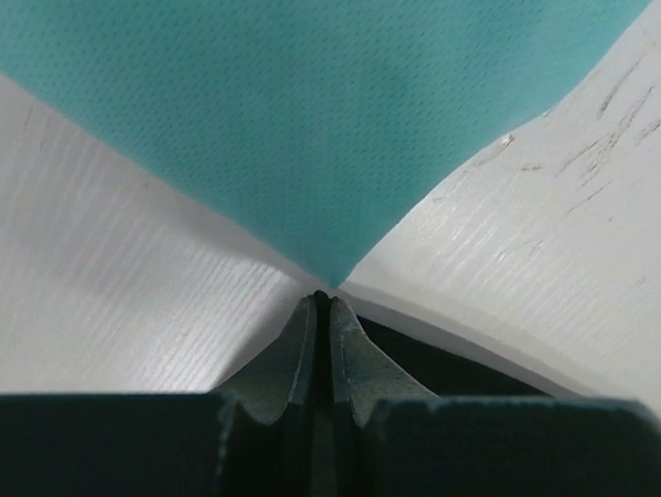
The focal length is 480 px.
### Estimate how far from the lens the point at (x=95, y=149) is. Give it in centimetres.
I'd say 12.8 cm.

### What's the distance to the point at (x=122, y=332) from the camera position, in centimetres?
I'd say 15.9 cm.

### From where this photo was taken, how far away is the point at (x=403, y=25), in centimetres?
Approximately 8.0 cm.

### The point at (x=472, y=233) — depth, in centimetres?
Somewhere near 15.9 cm.

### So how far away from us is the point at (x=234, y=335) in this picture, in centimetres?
16.6 cm from the camera.

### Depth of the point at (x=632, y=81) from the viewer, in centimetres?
About 14.0 cm from the camera.

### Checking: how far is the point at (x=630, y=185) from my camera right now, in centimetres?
Close to 15.9 cm.

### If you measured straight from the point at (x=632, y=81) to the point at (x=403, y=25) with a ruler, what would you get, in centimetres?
Approximately 9.7 cm.

